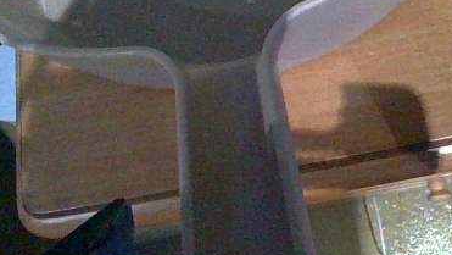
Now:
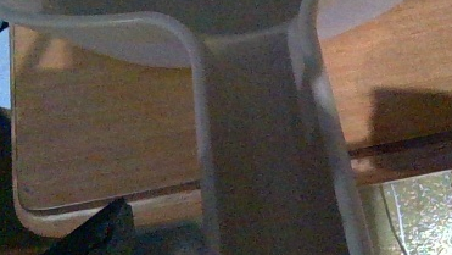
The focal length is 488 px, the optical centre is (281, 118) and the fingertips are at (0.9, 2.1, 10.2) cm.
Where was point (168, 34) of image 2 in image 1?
[156, 64]
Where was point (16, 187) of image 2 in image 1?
[20, 193]
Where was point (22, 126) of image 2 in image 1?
[26, 138]
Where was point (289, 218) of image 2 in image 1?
[247, 219]
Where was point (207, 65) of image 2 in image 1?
[188, 92]
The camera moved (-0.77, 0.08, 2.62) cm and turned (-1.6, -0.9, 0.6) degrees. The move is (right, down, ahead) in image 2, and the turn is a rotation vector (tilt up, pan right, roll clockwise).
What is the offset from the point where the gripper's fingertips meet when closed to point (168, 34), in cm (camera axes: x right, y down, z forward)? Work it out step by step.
Same point in image 1: (156, 64)
Lens distortion: small
With the camera's turn undone = (156, 64) rotated by (1.6, 0.9, -0.6) degrees = (163, 52)
Shift in y = 52 - 34 = 18 px
Pixels from centre = 52 - 118 = -66 px
Depth = (focal length * move down - pixels from centre * move ahead) / shift = (488 * 0.08 - (-66) * 2.62) / 18 = (39.04 - (-172.92)) / 18 = 211.96 / 18 = 11.8 cm
Right of the camera = (x - centre x) * depth / focal length = (168 - 281) * 11.8 / 488 = -2.7 cm
Down from the camera = (y - centre y) * depth / focal length = (34 - 118) * 11.8 / 488 = -2.0 cm
Offset = (right, down, depth) - fingertips = (-2.7, -2.0, 11.8) - (0.9, 2.1, 10.2) = (-3.6, -4.1, 1.6) cm
Between the fingers? no
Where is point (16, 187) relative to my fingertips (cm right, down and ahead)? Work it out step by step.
Same point in image 1: (20, 193)
Lens distortion: small
With the camera's turn undone = (20, 193) rotated by (1.6, 0.9, -0.6) degrees = (31, 181)
Shift in x = 31 - 16 = 15 px
Pixels from centre = 31 - 281 = -250 px
Depth = (focal length * move right - pixels from centre * move ahead) / shift = (488 * (-0.77) - (-250) * 2.62) / 15 = (-375.76 - (-655)) / 15 = 279.24 / 15 = 18.6 cm
Right of the camera = (x - centre x) * depth / focal length = (16 - 281) * 18.6 / 488 = -10.1 cm
Down from the camera = (y - centre y) * depth / focal length = (187 - 118) * 18.6 / 488 = 2.6 cm
Offset = (right, down, depth) - fingertips = (-10.1, 2.6, 18.6) - (0.9, 2.1, 10.2) = (-11.0, 0.5, 8.4) cm
Between the fingers? no
